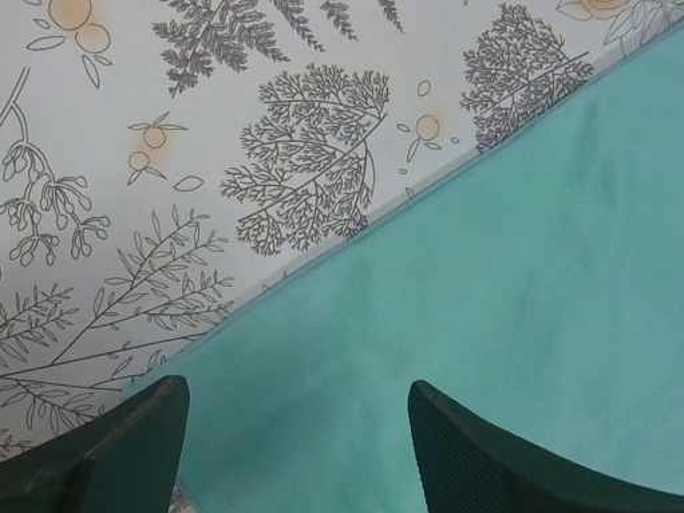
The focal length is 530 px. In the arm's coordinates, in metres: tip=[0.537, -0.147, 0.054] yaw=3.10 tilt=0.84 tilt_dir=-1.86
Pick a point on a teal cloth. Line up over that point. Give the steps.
Teal cloth: at (557, 287)
Spot straight below the gripper: (269, 371)
Offset right in the picture ~ 0.117 m
Offset up in the picture ~ 0.030 m
Picture right, in the arm's axes = (cos(yaw), sin(yaw)) = (cos(3.10), sin(3.10)) = (-0.999, 0.042)
Picture up, in the arm's axes = (-sin(yaw), cos(yaw)) = (-0.042, -0.999)
Move = offset right * picture right + offset up * picture up = 0.117 * (-0.999, 0.042) + 0.030 * (-0.042, -0.999) = (-0.118, -0.025) m
Target = tip + move = (0.537, -0.147) + (-0.118, -0.025) = (0.419, -0.172) m
Distance to move = sqrt((-0.118)**2 + (-0.025)**2) = 0.121 m
Lined up before moving (within 0.02 m)? 0.121 >= 0.02, so no
